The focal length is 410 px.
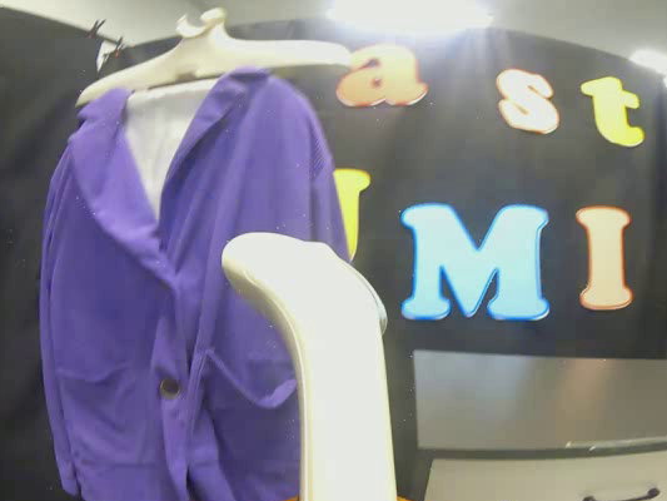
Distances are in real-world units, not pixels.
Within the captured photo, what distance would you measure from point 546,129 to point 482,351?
27.04 inches

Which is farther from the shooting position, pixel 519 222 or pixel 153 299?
pixel 519 222

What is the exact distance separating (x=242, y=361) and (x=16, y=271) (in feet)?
2.646

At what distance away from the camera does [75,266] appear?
40.6cm

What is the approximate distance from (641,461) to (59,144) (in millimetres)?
1476

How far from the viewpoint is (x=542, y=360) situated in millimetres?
561

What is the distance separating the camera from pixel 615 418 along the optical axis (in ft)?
1.156

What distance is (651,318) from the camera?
0.852 m

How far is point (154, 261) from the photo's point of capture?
0.382 metres

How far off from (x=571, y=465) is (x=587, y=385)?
0.195 m

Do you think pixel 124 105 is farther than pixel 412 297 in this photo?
No

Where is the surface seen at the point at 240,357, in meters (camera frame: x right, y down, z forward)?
(-0.092, 0.118, 0.382)

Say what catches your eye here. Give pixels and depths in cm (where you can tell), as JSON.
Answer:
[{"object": "garment steamer", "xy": [336, 447], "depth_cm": 10.7}, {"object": "purple jacket", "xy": [160, 309], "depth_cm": 38.5}, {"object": "grey-topped cabinet", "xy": [573, 422], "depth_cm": 35.6}, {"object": "white hanger", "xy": [210, 59]}]

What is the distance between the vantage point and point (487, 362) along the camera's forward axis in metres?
0.557

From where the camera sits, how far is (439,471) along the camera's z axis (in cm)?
32.6

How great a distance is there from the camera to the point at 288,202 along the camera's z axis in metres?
0.401

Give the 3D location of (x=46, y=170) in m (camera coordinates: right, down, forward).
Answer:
(-0.793, -0.301, 0.933)
